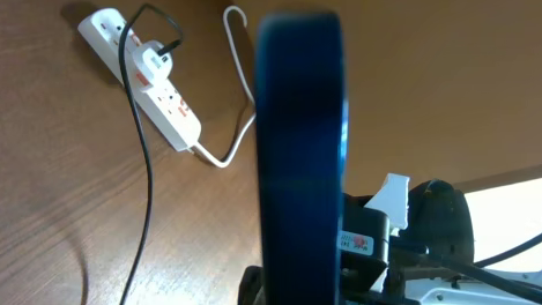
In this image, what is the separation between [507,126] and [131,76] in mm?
745

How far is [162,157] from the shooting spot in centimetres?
53.8

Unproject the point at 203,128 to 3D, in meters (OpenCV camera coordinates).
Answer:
(-0.111, -0.039, 0.643)

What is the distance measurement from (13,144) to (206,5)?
51.2 cm

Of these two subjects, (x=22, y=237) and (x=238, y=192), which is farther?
(x=238, y=192)

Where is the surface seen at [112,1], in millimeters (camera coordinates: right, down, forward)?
(-220, -210, 550)

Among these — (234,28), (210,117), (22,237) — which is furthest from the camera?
(234,28)

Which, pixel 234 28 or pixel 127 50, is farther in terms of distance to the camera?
pixel 234 28

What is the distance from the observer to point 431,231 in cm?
24.8

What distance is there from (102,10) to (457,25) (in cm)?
65.0

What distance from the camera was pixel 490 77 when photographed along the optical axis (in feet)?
2.48

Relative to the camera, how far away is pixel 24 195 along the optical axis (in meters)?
0.36

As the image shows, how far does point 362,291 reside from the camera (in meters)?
0.20

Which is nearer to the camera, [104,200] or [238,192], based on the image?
[104,200]

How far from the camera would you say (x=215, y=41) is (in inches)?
30.37

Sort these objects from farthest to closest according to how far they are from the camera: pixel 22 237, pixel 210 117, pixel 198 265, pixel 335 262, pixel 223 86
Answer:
pixel 223 86 > pixel 210 117 > pixel 198 265 > pixel 22 237 > pixel 335 262

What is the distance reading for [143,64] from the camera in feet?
1.57

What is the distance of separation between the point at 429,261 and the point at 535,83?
684 mm

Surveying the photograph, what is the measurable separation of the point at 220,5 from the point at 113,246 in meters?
0.59

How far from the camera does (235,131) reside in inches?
28.62

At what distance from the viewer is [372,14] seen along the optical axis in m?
0.80

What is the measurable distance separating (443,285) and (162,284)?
1.079 feet

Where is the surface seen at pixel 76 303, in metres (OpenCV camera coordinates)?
(-0.187, 0.147, 0.373)
